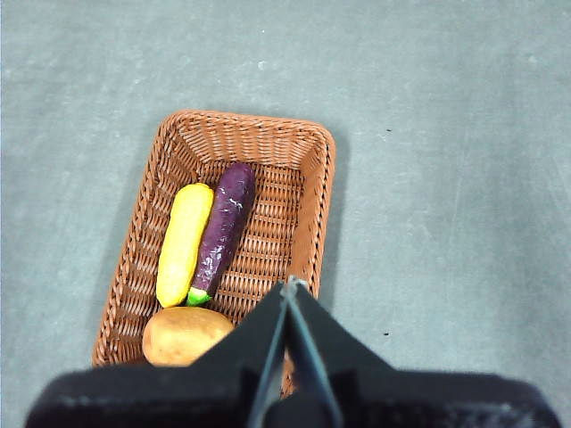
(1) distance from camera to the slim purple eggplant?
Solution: Somewhere near 16.2 inches.
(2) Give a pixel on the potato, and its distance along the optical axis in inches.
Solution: x=180, y=334, 14.1 inches
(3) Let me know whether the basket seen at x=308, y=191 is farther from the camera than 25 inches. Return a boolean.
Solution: False
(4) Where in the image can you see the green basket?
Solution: This image doesn't seem to have a green basket in it.
